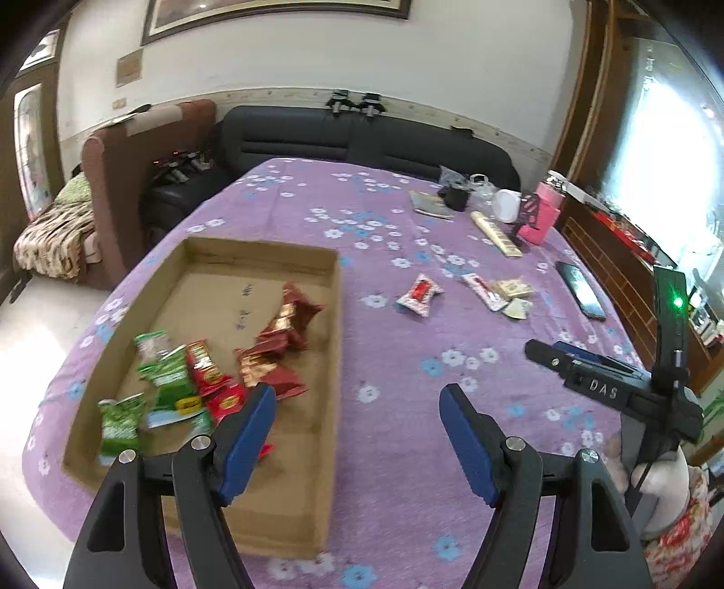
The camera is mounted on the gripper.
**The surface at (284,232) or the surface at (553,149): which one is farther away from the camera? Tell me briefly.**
The surface at (553,149) is further.

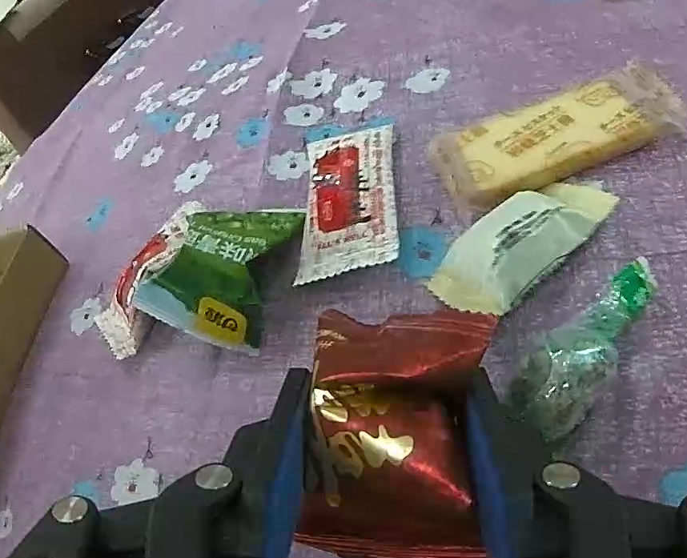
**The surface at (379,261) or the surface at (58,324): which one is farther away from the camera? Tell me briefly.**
The surface at (58,324) is further.

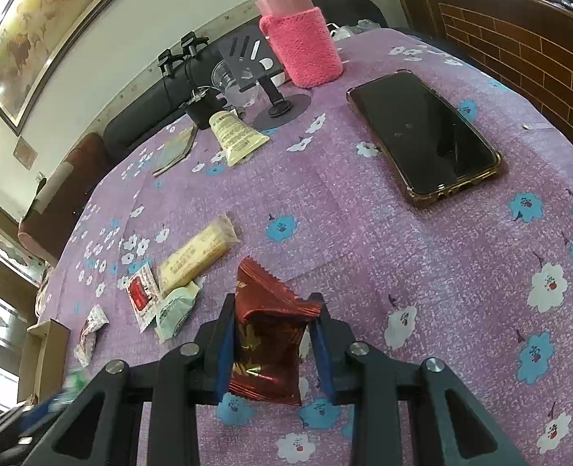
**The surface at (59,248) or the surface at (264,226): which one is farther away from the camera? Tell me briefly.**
The surface at (59,248) is further.

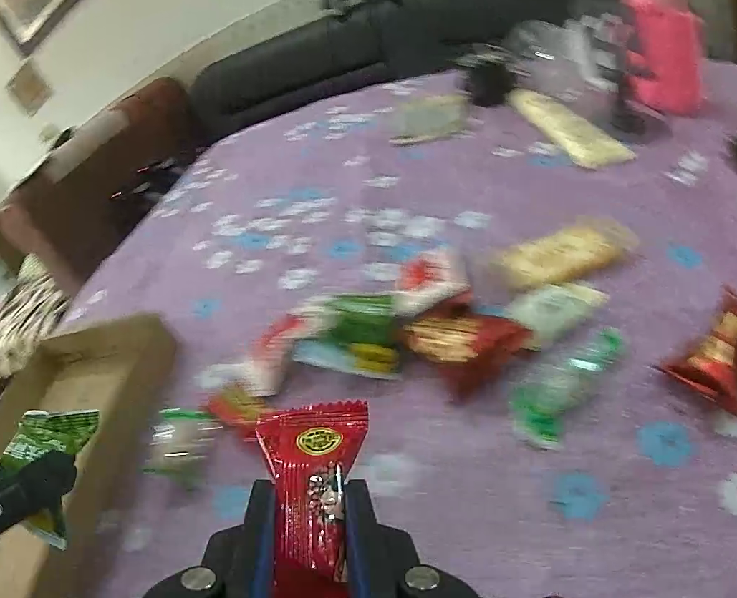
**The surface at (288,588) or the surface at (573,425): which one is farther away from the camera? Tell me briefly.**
The surface at (573,425) is further.

